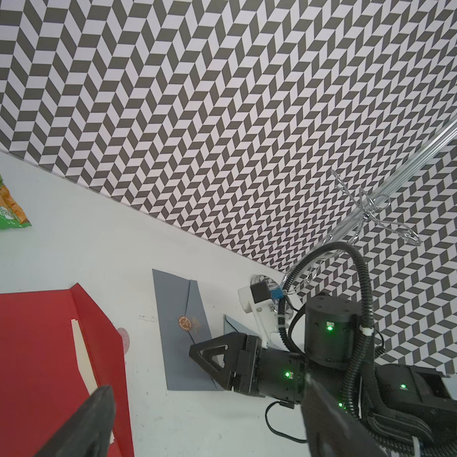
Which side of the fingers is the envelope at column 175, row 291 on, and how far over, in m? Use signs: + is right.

-0.042

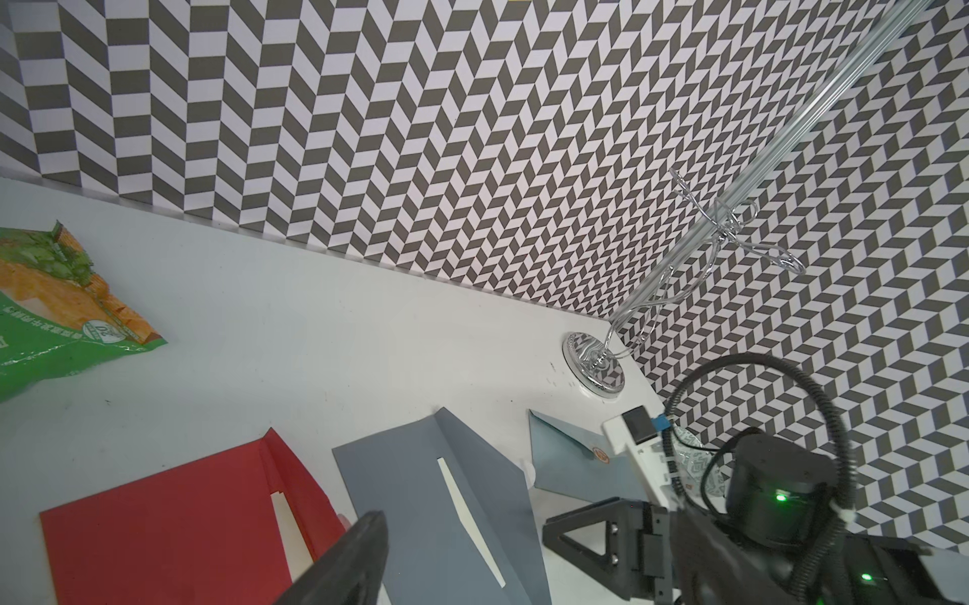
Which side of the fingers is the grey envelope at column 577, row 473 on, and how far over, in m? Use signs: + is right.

0.088

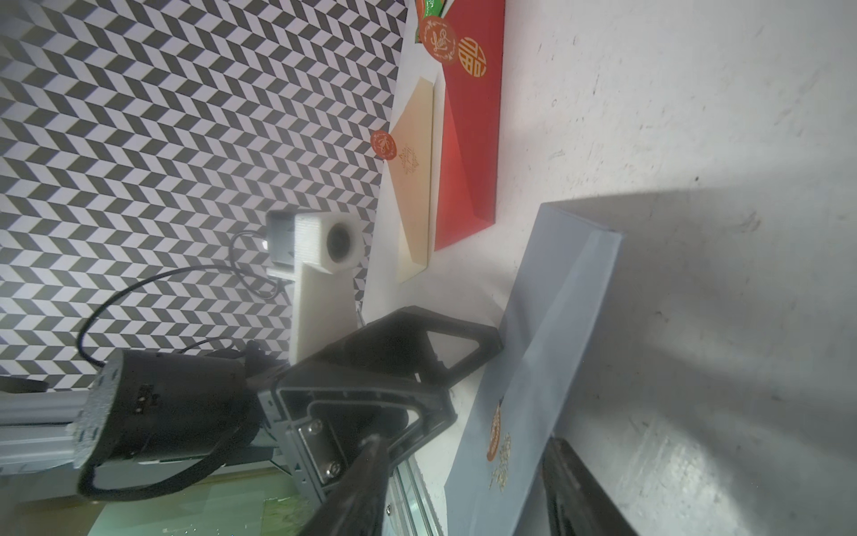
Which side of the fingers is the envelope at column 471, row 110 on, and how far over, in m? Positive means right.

0.013

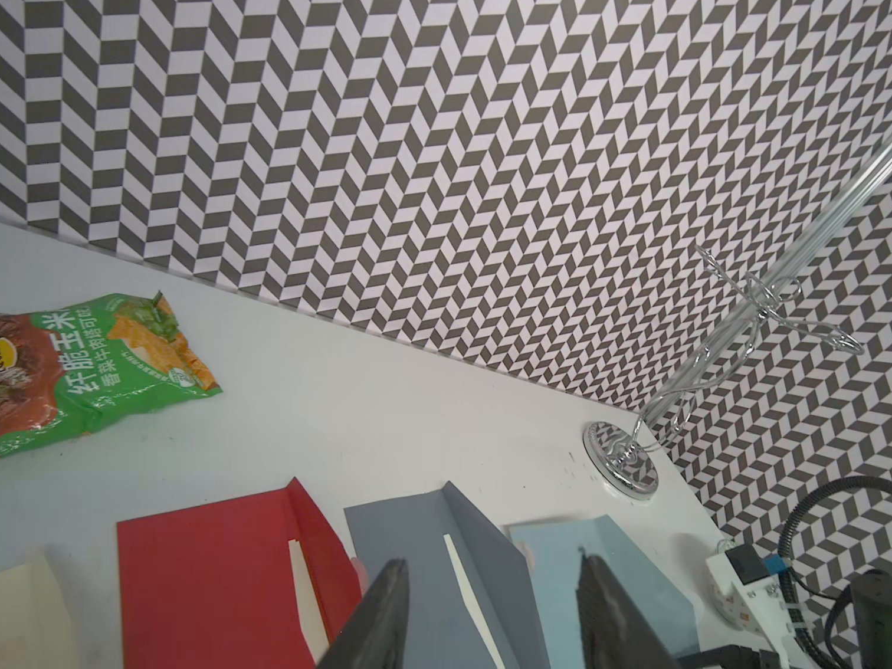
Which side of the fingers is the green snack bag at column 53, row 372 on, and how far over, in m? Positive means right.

-0.300

